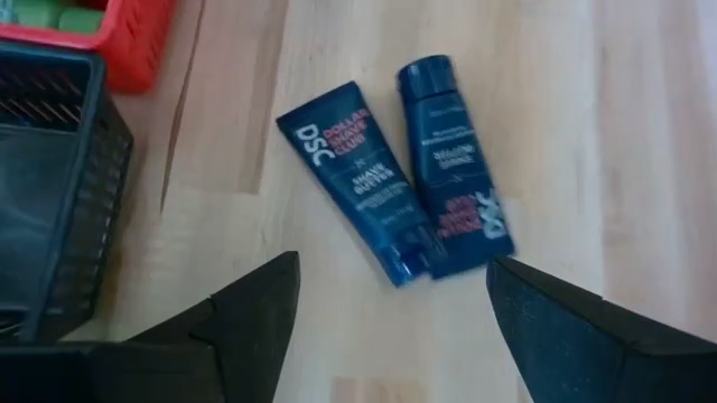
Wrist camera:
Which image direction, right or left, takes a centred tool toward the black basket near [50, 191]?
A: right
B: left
B
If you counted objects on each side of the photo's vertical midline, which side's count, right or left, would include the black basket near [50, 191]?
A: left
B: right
A
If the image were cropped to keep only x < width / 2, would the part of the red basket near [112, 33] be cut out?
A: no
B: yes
A
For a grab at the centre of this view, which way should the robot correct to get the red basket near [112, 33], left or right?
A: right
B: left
B
